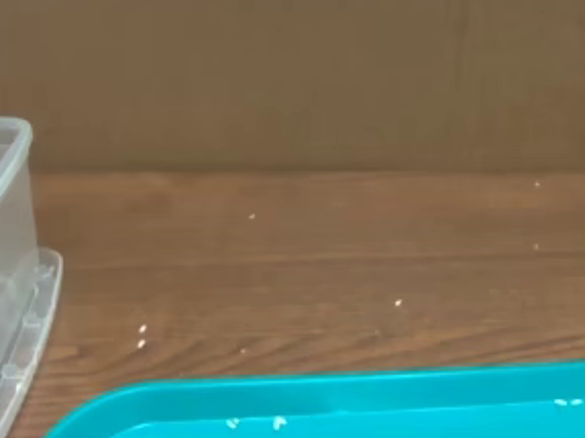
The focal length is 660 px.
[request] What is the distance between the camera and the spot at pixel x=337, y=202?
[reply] About 57.0 cm from the camera.
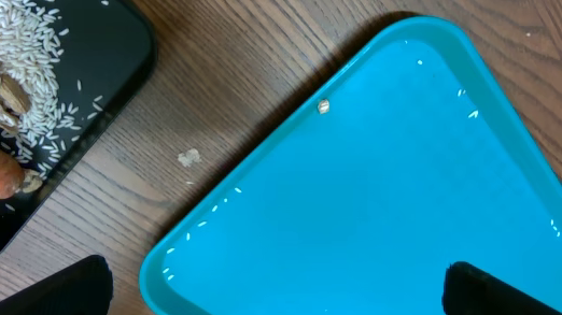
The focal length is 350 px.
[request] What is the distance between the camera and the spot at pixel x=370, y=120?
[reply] About 25.5 cm from the camera.
